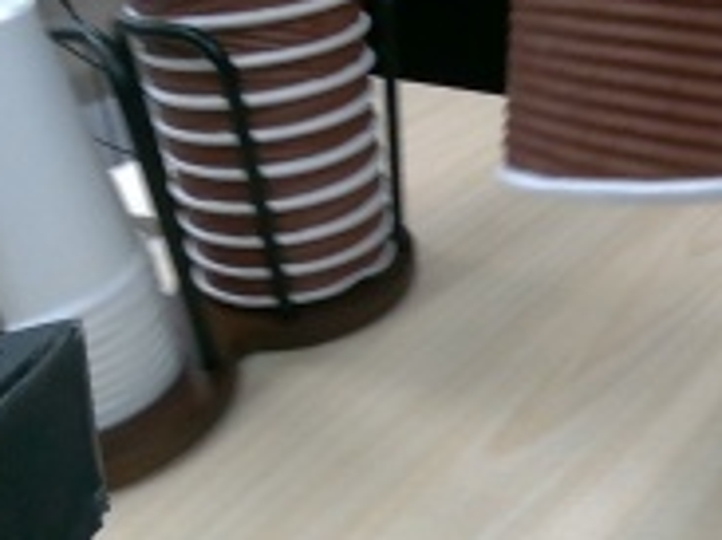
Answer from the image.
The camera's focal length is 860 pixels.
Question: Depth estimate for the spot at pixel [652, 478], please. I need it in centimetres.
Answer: About 25.5 centimetres

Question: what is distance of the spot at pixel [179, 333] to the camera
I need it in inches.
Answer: About 13.2 inches

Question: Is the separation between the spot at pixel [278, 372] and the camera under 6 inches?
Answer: No

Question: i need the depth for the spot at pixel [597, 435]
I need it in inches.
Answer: About 10.8 inches

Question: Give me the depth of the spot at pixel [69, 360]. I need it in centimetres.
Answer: About 9.1 centimetres

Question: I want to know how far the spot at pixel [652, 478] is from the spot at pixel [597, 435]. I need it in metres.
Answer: About 0.025 metres

